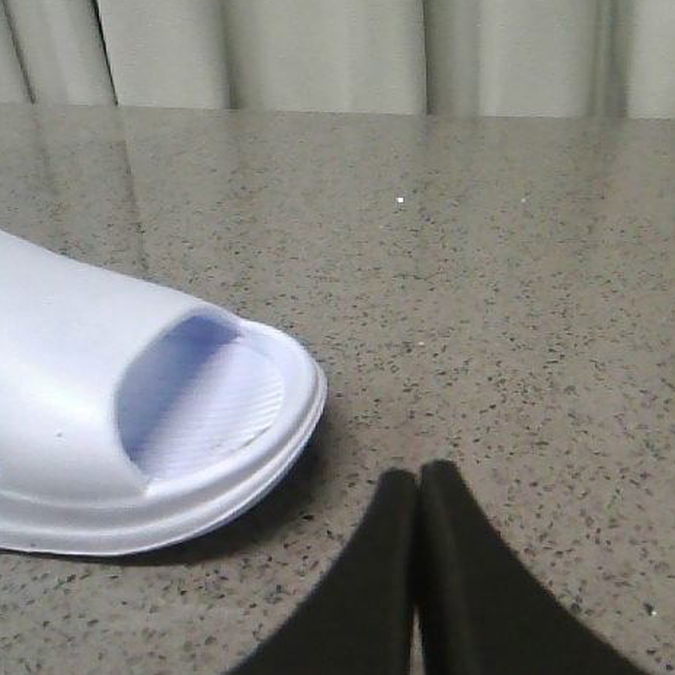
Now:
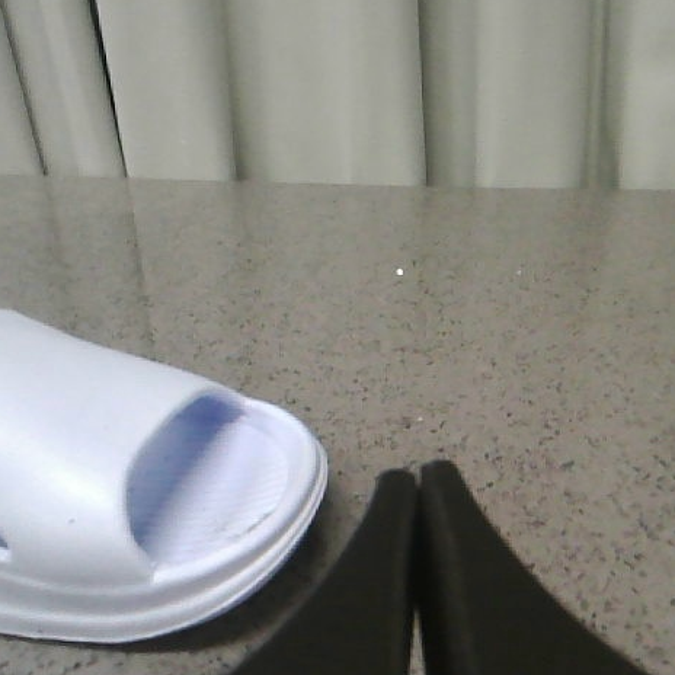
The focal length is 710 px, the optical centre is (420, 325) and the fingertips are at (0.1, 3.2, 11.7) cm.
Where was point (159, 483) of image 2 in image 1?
[153, 402]
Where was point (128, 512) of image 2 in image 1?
[119, 429]
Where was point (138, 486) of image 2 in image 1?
[132, 405]
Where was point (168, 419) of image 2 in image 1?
[158, 338]
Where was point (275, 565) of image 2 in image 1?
[273, 479]
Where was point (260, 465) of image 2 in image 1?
[257, 385]
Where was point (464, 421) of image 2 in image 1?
[466, 345]
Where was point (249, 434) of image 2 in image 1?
[245, 355]
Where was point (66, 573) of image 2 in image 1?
[57, 488]
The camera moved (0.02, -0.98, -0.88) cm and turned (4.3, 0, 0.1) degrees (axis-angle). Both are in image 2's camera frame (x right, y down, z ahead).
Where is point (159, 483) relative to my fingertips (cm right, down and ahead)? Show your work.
Same point in image 1: (153, 402)
Lens distortion: small
With the camera's turn undone = (153, 402) rotated by (-4.3, 0, -0.1) degrees = (150, 457)
Shift in y = 457 - 483 = -26 px
Pixels from centre = 457 - 325 = 132 px
Depth = (focal length * move down - pixels from centre * move ahead) / shift = (710 * (-0.98) - 132 * (-0.88)) / (-26) = (-695.8 - (-116.16)) / (-26) = -579.64 / (-26) = 22.3 cm
Right of the camera = (x - centre x) * depth / focal length = (159 - 420) * 22.3 / 710 = -8.2 cm
Down from the camera = (y - centre y) * depth / focal length = (483 - 325) * 22.3 / 710 = 5.0 cm
Offset = (right, down, depth) - fingertips = (-8.2, 5.0, 22.3) - (0.1, 3.2, 11.7) = (-8.3, 1.8, 10.6) cm
Would the fingertips close on that exact spot? no
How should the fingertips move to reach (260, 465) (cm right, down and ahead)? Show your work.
Same point in image 1: (257, 385)
Lens distortion: small
With the camera's turn undone = (257, 385) rotated by (-4.3, 0, -0.1) degrees = (256, 439)
Shift in y = 439 - 465 = -26 px
Pixels from centre = 439 - 325 = 114 px
Depth = (focal length * move down - pixels from centre * move ahead) / shift = (710 * (-0.98) - 114 * (-0.88)) / (-26) = (-695.8 - (-100.32)) / (-26) = -595.48 / (-26) = 22.9 cm
Right of the camera = (x - centre x) * depth / focal length = (260 - 420) * 22.9 / 710 = -5.2 cm
Down from the camera = (y - centre y) * depth / focal length = (465 - 325) * 22.9 / 710 = 4.5 cm
Offset = (right, down, depth) - fingertips = (-5.2, 4.5, 22.9) - (0.1, 3.2, 11.7) = (-5.3, 1.3, 11.2) cm
Would the fingertips close on that exact spot? no
